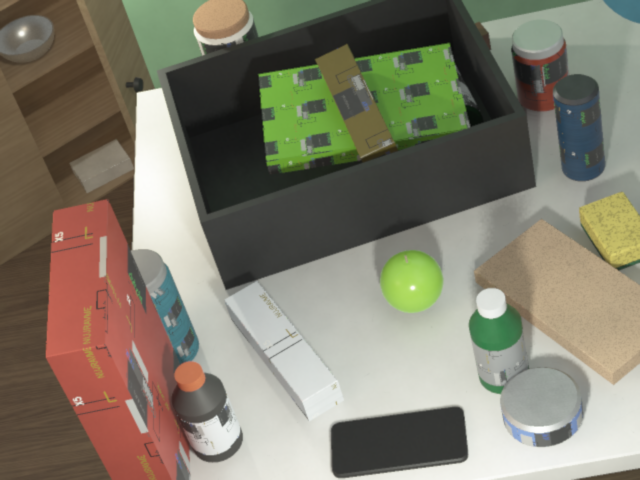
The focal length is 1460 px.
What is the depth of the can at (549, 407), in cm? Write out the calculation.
Physical span ≈ 8.4 cm
Opposite edges: (501, 407), (582, 407)
Apparent span = 582 - 501 = 81 px
Depth = focal length × physical span / apparent span = 1460 × 8.4 / 81 = 151.4 cm
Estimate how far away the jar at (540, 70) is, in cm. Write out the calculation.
Physical span ≈ 11.6 cm
Opposite edges: (535, 20), (545, 110)
Apparent span = √((545 - 535)² + (110 - 20)²) = 91 px
Depth = focal length × physical span / apparent span = 1460 × 11.6 / 91 = 186.1 cm
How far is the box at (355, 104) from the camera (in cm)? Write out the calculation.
Physical span ≈ 4.3 cm
Opposite edges: (340, 112), (372, 97)
Apparent span = √((372 - 340)² + (112 - 97)²) = 35 px
Depth = focal length × physical span / apparent span = 1460 × 4.3 / 35 = 179.4 cm
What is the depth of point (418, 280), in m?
1.647
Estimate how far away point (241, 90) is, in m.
1.946
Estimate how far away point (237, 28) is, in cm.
190.6
